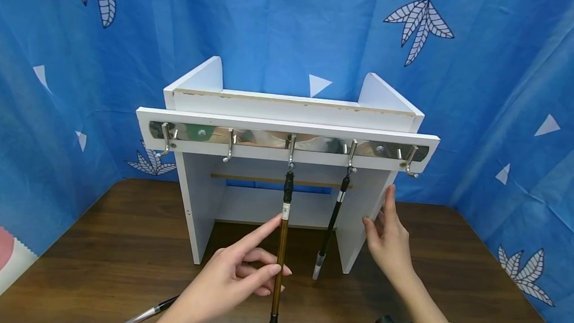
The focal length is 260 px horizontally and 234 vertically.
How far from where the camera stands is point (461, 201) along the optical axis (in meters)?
0.776

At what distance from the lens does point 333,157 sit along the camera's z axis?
0.352m

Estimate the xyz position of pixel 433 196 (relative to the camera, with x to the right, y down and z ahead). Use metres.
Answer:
(0.438, 0.117, 0.767)

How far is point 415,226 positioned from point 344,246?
0.229m

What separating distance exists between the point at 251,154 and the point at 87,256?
1.498ft

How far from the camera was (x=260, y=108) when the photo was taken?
316mm

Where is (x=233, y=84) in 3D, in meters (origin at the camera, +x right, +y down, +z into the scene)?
(-0.116, -0.184, 0.558)

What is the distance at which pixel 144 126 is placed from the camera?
322mm

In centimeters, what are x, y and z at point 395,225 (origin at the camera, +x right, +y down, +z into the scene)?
(16.8, 11.0, 39.5)

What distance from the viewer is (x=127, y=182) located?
72.9 centimetres

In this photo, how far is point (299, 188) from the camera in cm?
74.3

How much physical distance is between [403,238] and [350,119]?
22.6 cm

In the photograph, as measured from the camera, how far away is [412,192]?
74.6 cm

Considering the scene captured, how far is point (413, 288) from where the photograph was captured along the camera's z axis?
371mm

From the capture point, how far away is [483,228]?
0.665 m

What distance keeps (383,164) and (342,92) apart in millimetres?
266

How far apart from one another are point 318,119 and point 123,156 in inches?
23.85
